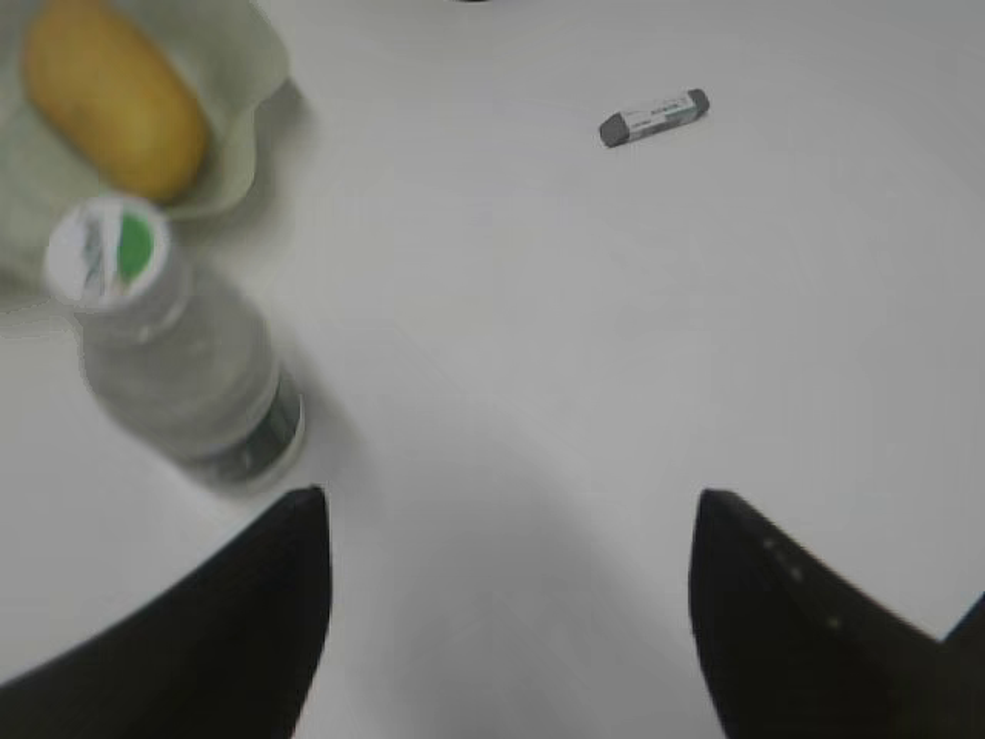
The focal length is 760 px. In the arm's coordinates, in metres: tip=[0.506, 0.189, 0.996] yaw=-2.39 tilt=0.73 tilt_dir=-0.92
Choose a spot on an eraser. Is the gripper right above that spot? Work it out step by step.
Eraser: pixel (641, 122)
Where the gripper would land: (453, 602)
Gap right in the image ≈ 0.097 m
Gap up in the image ≈ 0.254 m
Image right, in the arm's axes = (cos(yaw), sin(yaw)) = (cos(-2.39), sin(-2.39)) = (-0.731, -0.683)
Image up, in the arm's axes = (-sin(yaw), cos(yaw)) = (0.683, -0.731)
Move = gap right · image right + gap up · image up = 0.097 · (-0.731, -0.683) + 0.254 · (0.683, -0.731) = (0.103, -0.252) m
New position = tip + move = (0.506, 0.189) + (0.103, -0.252) = (0.609, -0.063) m
Length of the move = √(0.103² + (-0.252)²) = 0.272 m
Lined up (within 0.02 m)? 0.272 ≥ 0.02, so no
